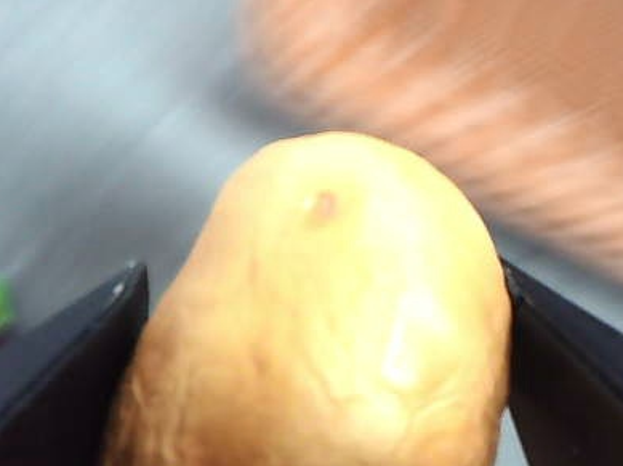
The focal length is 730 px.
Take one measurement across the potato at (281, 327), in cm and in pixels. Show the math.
Real size: about 5.3 cm
Edge pixels: (144, 327), (510, 327)
Size in pixels = 510 - 144 = 366 px
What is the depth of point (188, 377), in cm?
9.2
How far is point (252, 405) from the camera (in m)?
0.085
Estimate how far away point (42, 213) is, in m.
0.419
